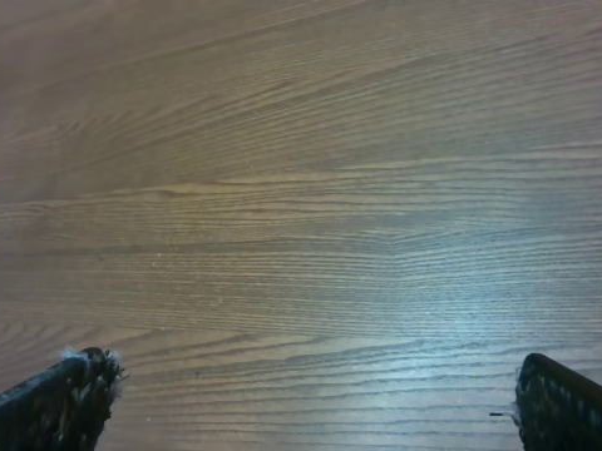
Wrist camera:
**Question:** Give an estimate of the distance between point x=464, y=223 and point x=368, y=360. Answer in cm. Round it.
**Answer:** 14 centimeters

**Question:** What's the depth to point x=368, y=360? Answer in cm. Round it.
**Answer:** 33 centimeters.

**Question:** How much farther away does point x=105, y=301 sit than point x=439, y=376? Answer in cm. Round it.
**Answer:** Close to 15 centimeters.

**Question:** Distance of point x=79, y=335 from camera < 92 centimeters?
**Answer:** Yes.

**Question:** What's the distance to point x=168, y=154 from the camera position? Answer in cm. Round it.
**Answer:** Its depth is about 50 centimeters.

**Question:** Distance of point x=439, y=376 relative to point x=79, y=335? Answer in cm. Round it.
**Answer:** It comes to 38 centimeters.

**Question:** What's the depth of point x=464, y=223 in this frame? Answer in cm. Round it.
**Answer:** It's roughly 34 centimeters from the lens.

